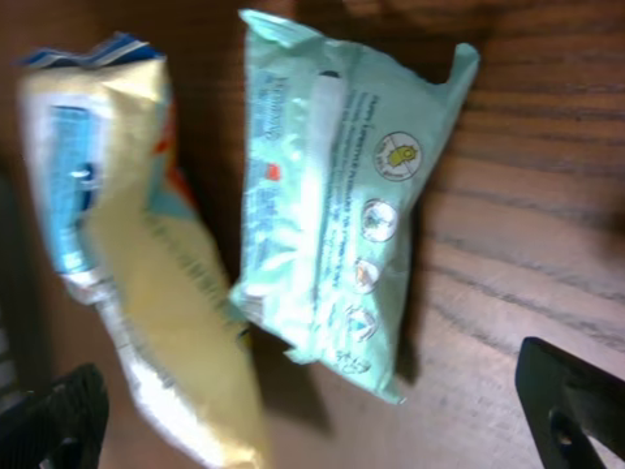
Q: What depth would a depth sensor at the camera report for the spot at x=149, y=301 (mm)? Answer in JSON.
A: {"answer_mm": 175}
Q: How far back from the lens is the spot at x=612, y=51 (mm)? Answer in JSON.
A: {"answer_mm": 103}
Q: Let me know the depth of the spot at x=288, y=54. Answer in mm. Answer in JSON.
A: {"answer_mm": 132}
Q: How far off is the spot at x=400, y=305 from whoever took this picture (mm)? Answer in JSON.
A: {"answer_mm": 143}
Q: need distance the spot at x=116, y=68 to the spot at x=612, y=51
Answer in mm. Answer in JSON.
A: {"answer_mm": 140}
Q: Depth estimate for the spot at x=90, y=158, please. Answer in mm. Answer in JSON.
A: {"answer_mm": 138}
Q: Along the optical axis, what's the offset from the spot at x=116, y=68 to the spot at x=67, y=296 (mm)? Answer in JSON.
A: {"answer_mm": 244}
